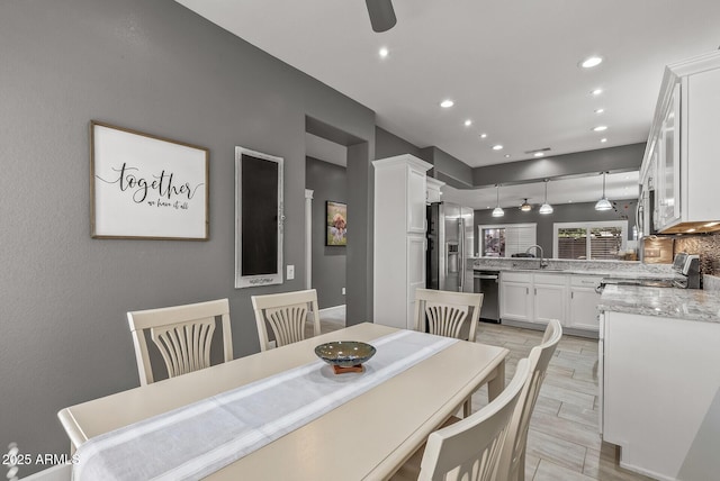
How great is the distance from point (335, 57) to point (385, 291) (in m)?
2.32

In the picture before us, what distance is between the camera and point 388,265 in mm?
3643

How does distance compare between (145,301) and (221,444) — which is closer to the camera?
(221,444)

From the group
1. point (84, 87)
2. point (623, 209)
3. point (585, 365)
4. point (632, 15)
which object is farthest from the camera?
point (623, 209)

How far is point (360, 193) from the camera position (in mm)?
3742

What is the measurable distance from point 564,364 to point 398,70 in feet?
11.0

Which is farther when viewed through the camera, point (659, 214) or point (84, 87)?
point (659, 214)

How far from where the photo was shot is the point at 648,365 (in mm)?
1812

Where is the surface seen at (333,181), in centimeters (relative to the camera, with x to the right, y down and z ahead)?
(-47, -106, 592)

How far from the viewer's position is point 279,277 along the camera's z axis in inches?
104

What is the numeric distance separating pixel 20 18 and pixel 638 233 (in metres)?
7.17

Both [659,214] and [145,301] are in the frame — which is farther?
[659,214]

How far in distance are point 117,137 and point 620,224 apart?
11854mm

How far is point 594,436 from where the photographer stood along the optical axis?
2.16 metres

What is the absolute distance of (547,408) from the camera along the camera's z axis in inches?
99.6

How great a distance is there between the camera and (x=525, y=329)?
4.89m

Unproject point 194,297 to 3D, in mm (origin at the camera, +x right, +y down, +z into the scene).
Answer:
(-1065, 365, 2119)

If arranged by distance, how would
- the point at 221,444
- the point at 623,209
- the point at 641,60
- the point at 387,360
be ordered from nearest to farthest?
the point at 221,444, the point at 387,360, the point at 641,60, the point at 623,209

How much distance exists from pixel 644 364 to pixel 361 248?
98.9 inches

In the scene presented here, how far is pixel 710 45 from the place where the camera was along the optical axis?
2465mm

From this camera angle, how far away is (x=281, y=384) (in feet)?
3.82

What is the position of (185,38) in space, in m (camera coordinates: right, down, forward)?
(-1.11, -1.28, 2.09)

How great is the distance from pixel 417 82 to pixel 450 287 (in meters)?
2.85
